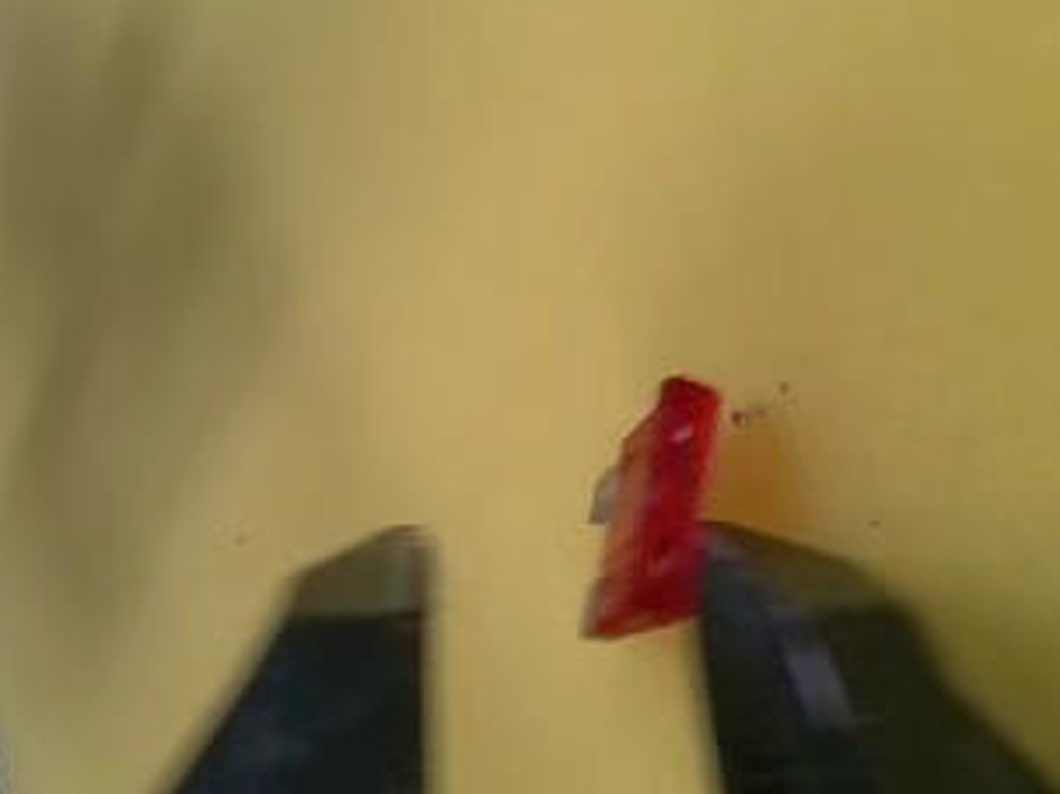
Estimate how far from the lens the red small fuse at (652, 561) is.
Looks like 3.9 inches.

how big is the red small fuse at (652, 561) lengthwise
close to 0.7 inches

